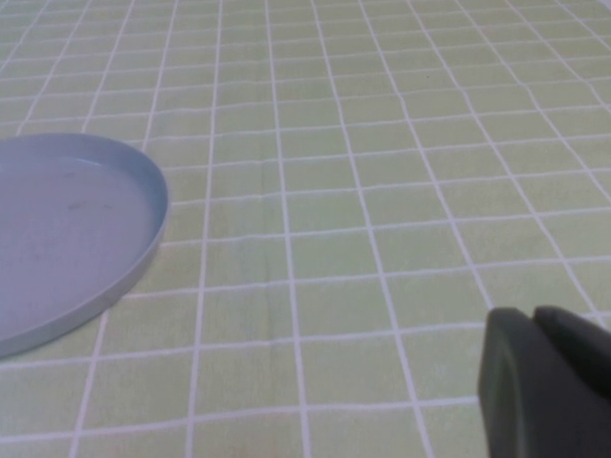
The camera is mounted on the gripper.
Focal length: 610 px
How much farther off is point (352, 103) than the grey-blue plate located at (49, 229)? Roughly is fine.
10 cm

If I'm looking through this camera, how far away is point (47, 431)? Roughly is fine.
27 cm

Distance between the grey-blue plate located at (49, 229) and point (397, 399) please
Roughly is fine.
23 cm

